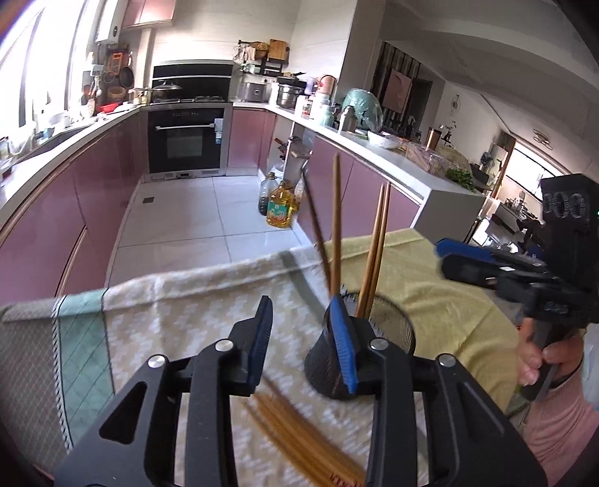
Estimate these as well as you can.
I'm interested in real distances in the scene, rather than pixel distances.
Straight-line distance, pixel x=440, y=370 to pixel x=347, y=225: 1.056 m.
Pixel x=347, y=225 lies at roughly 1.094 m from the camera.
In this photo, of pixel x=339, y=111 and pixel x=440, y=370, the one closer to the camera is pixel x=440, y=370.
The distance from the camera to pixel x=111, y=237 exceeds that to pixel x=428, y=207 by 0.361 m.
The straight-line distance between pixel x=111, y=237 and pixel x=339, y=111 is 1.636 m.
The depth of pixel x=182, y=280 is 0.272 m.
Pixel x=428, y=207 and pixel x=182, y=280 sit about 0.732 m from each other.
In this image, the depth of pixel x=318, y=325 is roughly 0.286 m.
